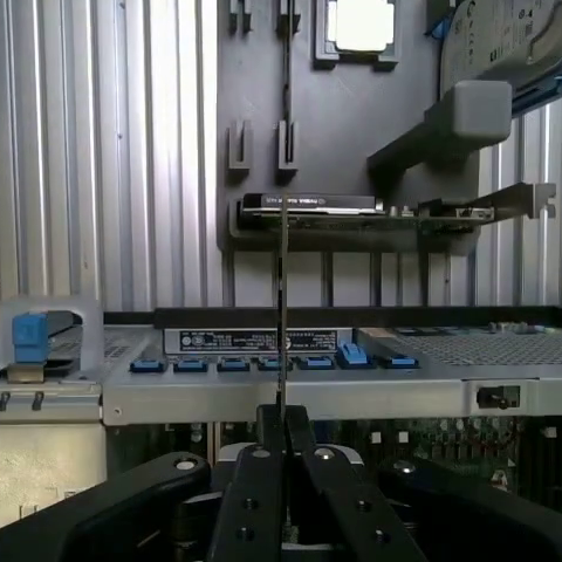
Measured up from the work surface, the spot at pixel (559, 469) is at 1 in.
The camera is 14 in above the work surface.
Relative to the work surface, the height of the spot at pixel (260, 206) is 3 in.
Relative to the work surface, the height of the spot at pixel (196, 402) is 7 in.
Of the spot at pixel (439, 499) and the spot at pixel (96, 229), the spot at pixel (96, 229) is lower.
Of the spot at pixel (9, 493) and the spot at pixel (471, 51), the spot at pixel (9, 493) is higher.
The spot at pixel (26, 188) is 0 in above the work surface.
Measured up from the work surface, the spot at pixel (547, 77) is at 5 in.
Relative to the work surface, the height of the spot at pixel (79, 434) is 7 in.
